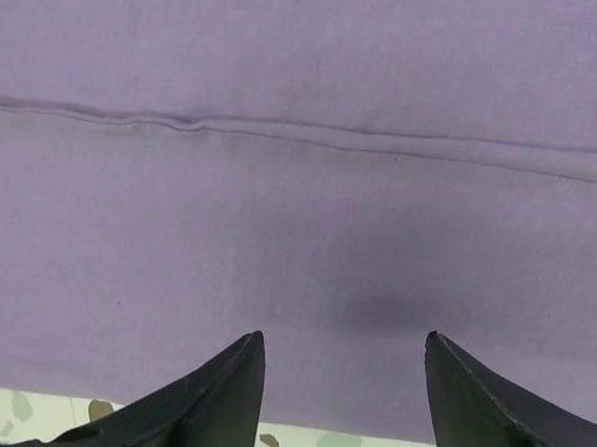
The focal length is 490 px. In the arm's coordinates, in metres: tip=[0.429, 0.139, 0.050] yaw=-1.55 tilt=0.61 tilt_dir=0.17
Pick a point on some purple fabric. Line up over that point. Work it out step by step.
Purple fabric: pixel (342, 169)
Where the gripper would land: (355, 307)
Gap right in the picture ~ -0.004 m
Gap up in the picture ~ 0.051 m
Picture right, in the arm's axes = (cos(yaw), sin(yaw)) = (cos(-1.55), sin(-1.55)) = (0.021, -1.000)
Picture up, in the arm's axes = (-sin(yaw), cos(yaw)) = (1.000, 0.021)
Move = gap right * picture right + gap up * picture up = -0.004 * (0.021, -1.000) + 0.051 * (1.000, 0.021) = (0.051, 0.005) m
Target = tip + move = (0.429, 0.139) + (0.051, 0.005) = (0.480, 0.144) m
Length of the move = sqrt(0.051**2 + 0.005**2) = 0.051 m
Lined up before the move (within 0.02 m)? 0.051 >= 0.02, so no
